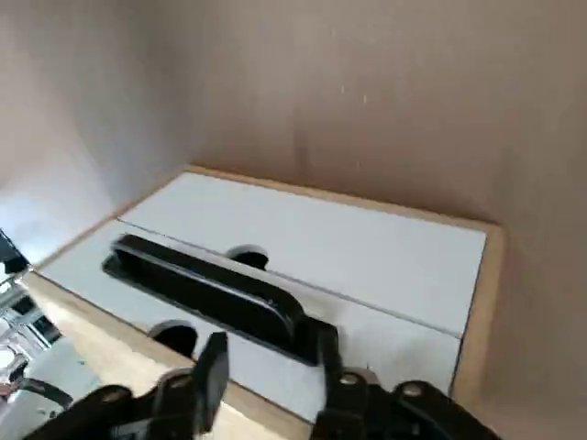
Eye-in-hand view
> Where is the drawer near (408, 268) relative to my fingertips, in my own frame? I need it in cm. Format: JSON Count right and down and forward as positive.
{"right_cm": 9, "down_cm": -1, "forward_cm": 10}
